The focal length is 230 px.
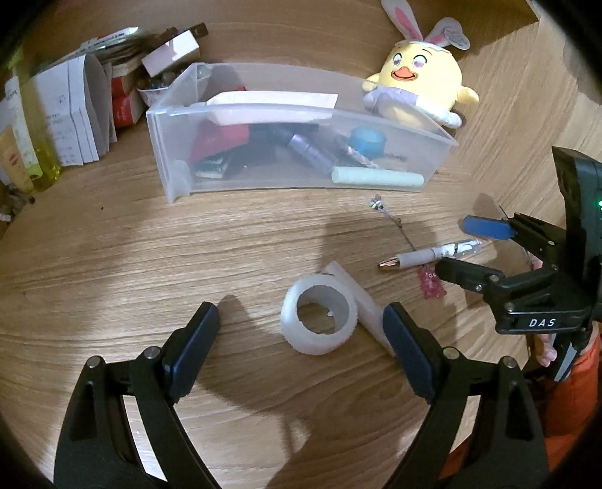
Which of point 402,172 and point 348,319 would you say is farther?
point 402,172

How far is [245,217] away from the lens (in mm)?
165

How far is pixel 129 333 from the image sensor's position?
0.099 metres

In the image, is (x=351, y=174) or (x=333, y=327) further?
(x=351, y=174)

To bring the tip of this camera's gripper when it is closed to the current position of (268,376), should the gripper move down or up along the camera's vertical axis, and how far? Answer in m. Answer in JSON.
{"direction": "down", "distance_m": 0.034}

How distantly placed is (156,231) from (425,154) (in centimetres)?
23.5

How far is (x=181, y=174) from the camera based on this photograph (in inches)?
5.83

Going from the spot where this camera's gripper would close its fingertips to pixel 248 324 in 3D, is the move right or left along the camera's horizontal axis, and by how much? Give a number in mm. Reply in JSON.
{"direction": "left", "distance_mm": 29}

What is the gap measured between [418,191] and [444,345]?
167mm

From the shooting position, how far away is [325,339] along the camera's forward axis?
0.323 ft

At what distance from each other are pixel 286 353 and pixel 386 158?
0.169m

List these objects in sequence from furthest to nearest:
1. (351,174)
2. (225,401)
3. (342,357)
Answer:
(351,174)
(342,357)
(225,401)

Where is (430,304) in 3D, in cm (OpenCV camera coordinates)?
(9.5, 4.5, 14.7)

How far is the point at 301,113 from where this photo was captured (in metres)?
0.130

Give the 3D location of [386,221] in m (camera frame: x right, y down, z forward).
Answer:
(0.074, -0.019, 0.190)

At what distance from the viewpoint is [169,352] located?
67 millimetres

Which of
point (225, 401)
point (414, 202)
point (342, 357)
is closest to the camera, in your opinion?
point (225, 401)

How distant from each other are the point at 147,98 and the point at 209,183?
185mm

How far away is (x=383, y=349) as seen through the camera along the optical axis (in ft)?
0.403

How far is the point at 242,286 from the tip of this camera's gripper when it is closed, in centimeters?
3.6

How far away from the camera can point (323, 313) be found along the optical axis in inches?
5.21

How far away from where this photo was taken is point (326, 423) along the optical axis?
9.3cm

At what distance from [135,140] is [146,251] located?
0.584 feet

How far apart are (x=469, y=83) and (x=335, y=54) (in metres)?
0.250

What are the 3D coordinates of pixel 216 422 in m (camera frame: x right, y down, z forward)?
(-0.042, 0.090, 0.084)

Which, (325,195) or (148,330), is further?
(325,195)

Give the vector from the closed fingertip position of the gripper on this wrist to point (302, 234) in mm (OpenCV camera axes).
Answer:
(1, -41, 35)
